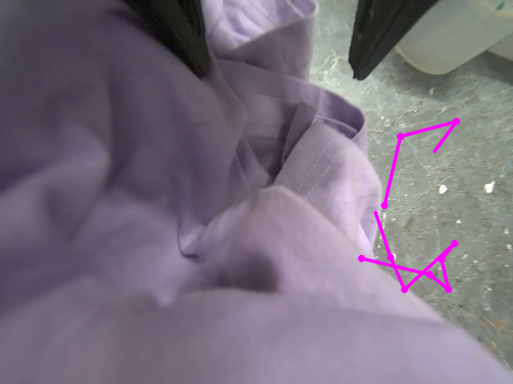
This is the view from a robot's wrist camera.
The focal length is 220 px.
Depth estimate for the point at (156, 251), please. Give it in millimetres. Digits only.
89

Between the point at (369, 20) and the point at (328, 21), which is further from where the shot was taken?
point at (328, 21)

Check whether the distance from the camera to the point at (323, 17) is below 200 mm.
Yes

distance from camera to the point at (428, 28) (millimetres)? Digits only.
135

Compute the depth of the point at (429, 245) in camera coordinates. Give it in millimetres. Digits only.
143

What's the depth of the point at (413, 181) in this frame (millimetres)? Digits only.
144

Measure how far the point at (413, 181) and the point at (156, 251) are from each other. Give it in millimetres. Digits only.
164

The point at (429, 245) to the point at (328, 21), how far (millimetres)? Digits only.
164

